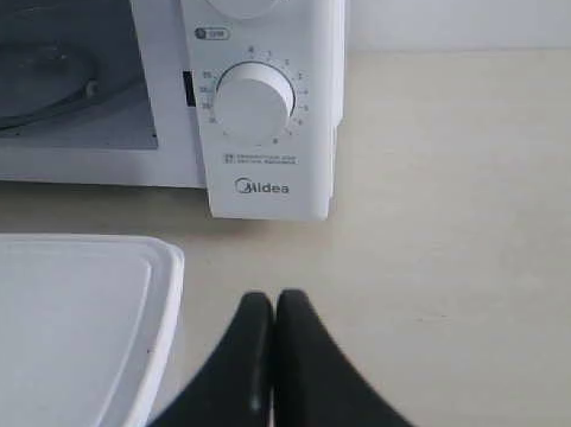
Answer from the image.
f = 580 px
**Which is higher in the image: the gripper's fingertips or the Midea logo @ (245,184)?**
the Midea logo @ (245,184)

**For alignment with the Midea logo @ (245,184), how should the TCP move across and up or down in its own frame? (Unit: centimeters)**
left: 1.8; down: 6.4

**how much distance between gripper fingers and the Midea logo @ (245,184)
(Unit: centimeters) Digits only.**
26.1

